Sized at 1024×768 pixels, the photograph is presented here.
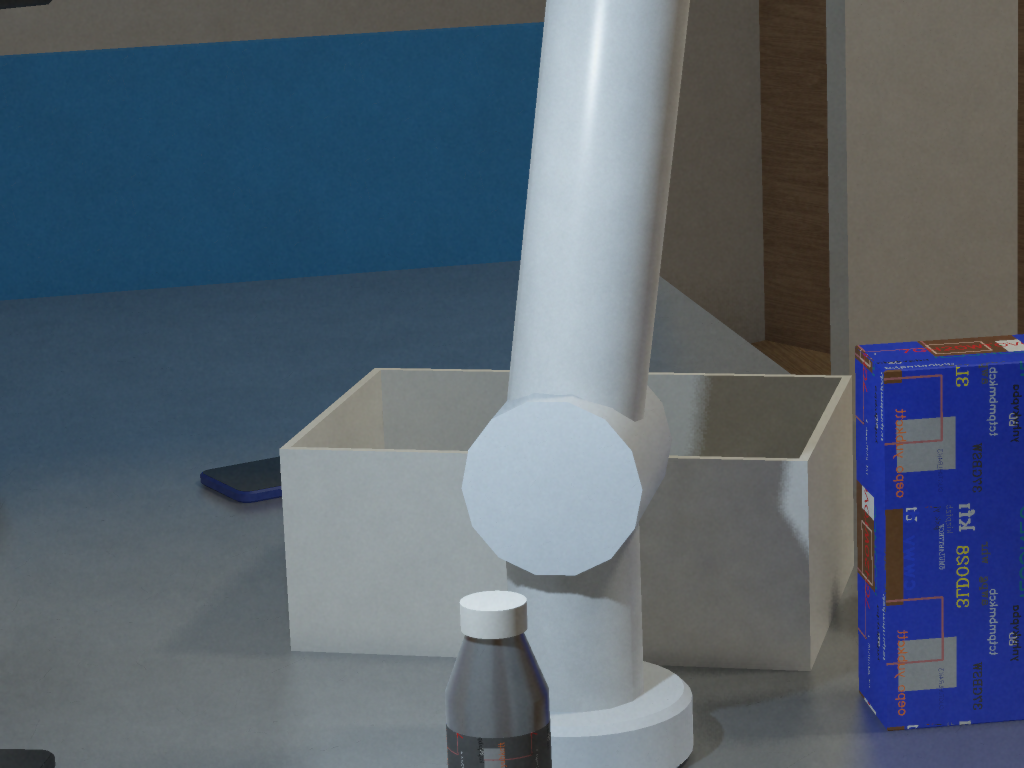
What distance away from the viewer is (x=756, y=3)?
19.953ft

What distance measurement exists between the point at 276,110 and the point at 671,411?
100.0 centimetres

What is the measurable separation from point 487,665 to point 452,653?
37.3cm

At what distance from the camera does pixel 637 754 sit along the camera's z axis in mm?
1490

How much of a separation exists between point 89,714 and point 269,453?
551 millimetres

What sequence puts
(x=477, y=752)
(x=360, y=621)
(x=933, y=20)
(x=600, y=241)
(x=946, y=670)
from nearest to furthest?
(x=477, y=752)
(x=600, y=241)
(x=946, y=670)
(x=360, y=621)
(x=933, y=20)

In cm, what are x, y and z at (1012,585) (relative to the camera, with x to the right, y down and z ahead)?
(25.8, 10.4, 155.0)

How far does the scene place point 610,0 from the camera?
1415 mm

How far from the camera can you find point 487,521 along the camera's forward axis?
1.473 meters

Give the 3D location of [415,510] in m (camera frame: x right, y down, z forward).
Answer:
(-0.054, 0.071, 1.688)

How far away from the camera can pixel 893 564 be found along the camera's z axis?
153.9 centimetres

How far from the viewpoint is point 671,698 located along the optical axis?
151.8 centimetres

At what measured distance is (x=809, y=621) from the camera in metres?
1.650

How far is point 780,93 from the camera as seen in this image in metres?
6.083

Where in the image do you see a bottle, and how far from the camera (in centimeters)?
(497, 689), 133.1 centimeters

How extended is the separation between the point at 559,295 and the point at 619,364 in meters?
0.046

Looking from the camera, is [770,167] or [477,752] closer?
[477,752]

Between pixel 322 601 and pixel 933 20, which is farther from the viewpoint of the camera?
pixel 933 20
